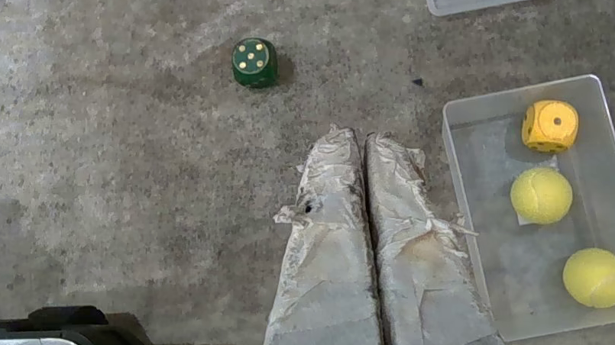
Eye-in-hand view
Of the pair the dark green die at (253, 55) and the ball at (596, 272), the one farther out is the dark green die.
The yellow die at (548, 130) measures 0.061 m across.
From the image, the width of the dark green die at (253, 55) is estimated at 0.056 m.
